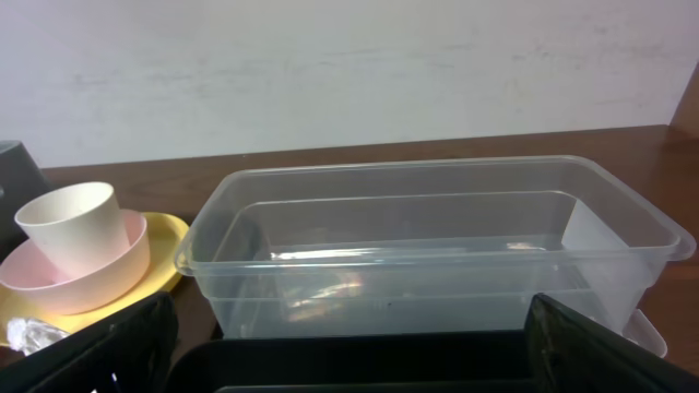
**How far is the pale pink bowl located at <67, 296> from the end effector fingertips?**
About 31 cm.

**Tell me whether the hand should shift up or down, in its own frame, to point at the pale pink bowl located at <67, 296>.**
Down.

